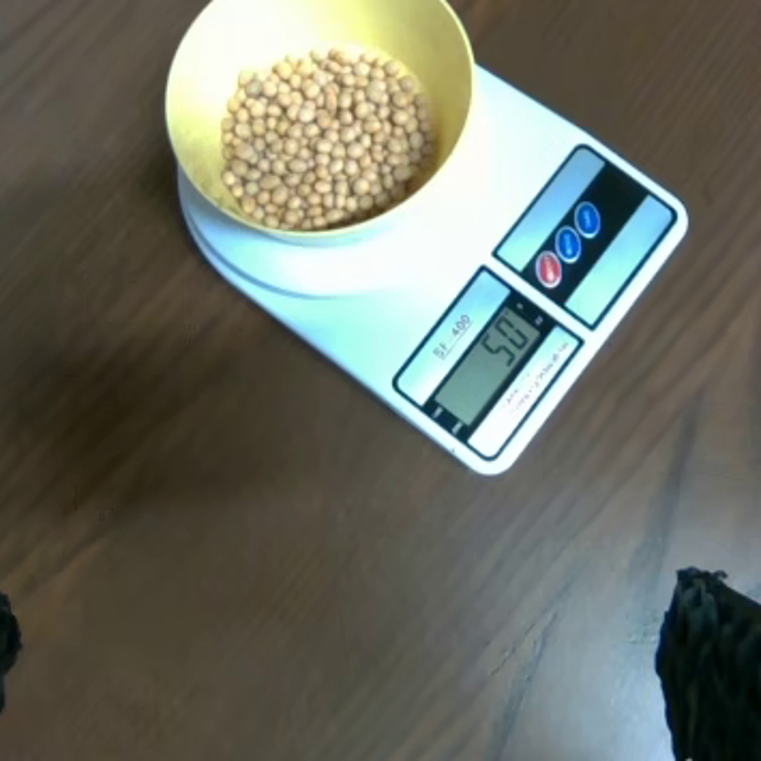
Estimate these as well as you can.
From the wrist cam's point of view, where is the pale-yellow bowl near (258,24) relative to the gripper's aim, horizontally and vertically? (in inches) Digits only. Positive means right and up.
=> -1.4, 3.0
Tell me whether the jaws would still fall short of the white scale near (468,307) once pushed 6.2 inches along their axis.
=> Yes
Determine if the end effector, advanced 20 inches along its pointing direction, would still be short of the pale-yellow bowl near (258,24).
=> No
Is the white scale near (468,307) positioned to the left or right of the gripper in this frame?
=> right
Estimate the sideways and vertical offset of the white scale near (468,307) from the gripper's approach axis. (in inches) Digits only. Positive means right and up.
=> 2.2, -1.4
